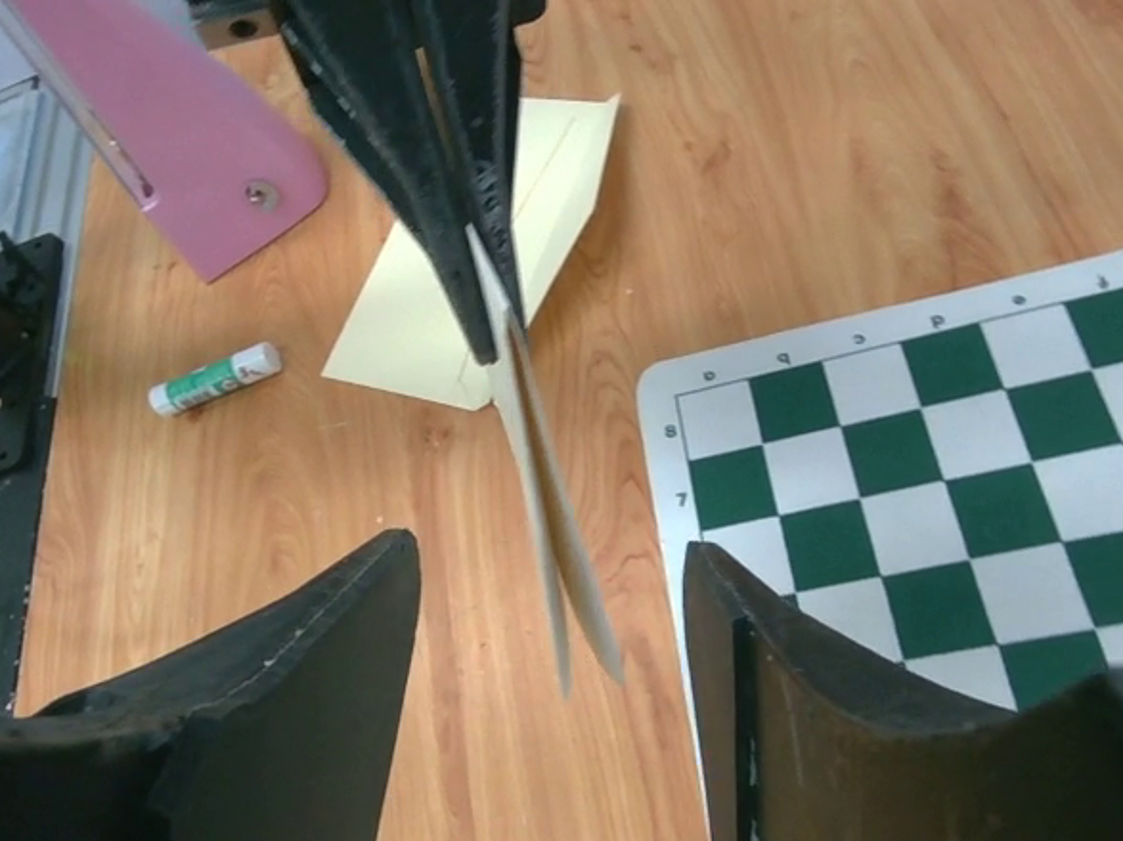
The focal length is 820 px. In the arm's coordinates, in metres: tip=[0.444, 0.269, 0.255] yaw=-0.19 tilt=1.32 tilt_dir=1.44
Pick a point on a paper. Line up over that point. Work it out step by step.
Paper: at (400, 352)
Where the gripper would land: (695, 715)
Gap right in the picture ≈ -0.164 m
Gap up in the picture ≈ 0.210 m
Picture right, in the arm's axes = (cos(yaw), sin(yaw)) = (cos(-0.19), sin(-0.19)) = (0.982, -0.189)
Picture up, in the arm's axes = (-sin(yaw), cos(yaw)) = (0.189, 0.982)
Move = gap right × picture right + gap up × picture up = -0.164 × (0.982, -0.189) + 0.210 × (0.189, 0.982) = (-0.121, 0.237) m
New position = tip + move = (0.444, 0.269) + (-0.121, 0.237) = (0.323, 0.506) m
Length of the move = √((-0.121)² + 0.237²) = 0.266 m
Lined up to begin with (within 0.02 m)? 0.266 ≥ 0.02, so no
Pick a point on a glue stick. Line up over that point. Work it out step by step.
Glue stick: at (247, 367)
Where the gripper would land: (695, 715)
Gap right in the picture ≈ -0.258 m
Gap up in the picture ≈ 0.206 m
Picture right, in the arm's axes = (cos(yaw), sin(yaw)) = (cos(-0.19), sin(-0.19)) = (0.982, -0.189)
Picture up, in the arm's axes = (-sin(yaw), cos(yaw)) = (0.189, 0.982)
Move = gap right × picture right + gap up × picture up = -0.258 × (0.982, -0.189) + 0.206 × (0.189, 0.982) = (-0.214, 0.251) m
New position = tip + move = (0.444, 0.269) + (-0.214, 0.251) = (0.230, 0.520) m
Length of the move = √((-0.214)² + 0.251²) = 0.330 m
Lined up to begin with (within 0.02 m)? 0.330 ≥ 0.02, so no
